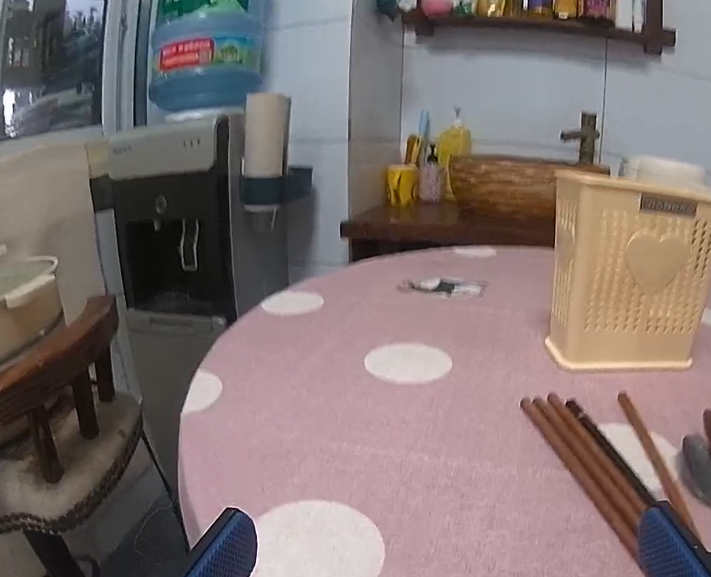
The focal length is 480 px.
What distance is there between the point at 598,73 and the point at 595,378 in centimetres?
117.6

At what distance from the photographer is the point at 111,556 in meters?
0.962

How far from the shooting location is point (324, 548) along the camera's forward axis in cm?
19.8

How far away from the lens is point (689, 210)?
298 mm

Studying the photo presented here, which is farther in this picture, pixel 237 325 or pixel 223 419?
pixel 237 325

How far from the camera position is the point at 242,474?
9.99 inches

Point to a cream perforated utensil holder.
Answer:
(632, 276)

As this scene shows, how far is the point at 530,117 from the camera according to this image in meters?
1.254

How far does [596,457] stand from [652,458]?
0.126 feet

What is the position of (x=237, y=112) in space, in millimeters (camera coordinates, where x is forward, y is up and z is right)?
(889, 353, -244)

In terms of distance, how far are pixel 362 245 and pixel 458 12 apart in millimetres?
730

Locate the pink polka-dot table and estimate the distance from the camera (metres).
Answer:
(415,450), 0.267 metres

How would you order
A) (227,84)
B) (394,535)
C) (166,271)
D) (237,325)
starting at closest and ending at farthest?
(394,535)
(237,325)
(227,84)
(166,271)

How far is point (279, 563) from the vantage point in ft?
0.621

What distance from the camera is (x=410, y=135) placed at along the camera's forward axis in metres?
1.349

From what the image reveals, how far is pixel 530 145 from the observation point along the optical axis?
1.277m

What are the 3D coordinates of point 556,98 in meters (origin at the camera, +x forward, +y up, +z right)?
(1.212, 0.570, 0.543)

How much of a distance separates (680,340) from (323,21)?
1.006 metres

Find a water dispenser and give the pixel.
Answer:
(190, 226)

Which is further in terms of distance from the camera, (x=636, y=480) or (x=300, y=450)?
(x=300, y=450)
